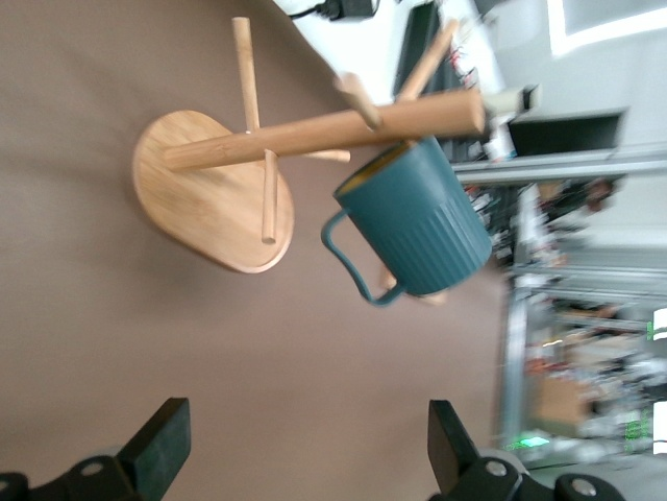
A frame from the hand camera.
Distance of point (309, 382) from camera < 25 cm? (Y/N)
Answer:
N.
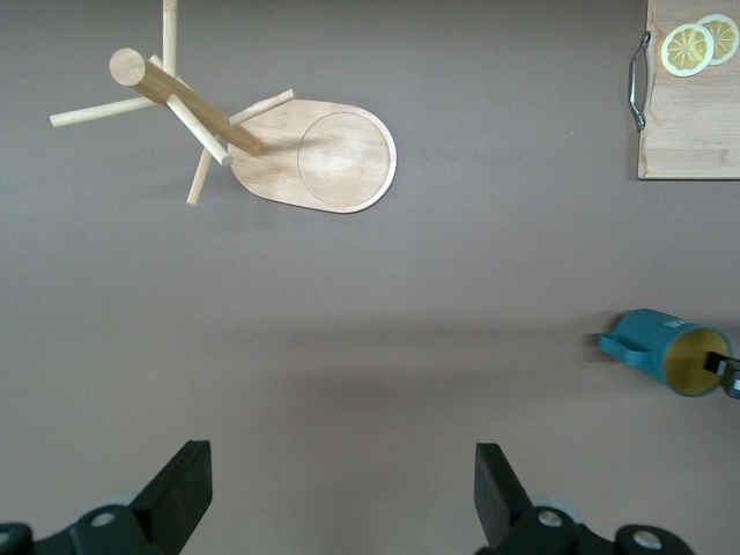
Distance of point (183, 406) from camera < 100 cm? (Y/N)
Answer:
Y.
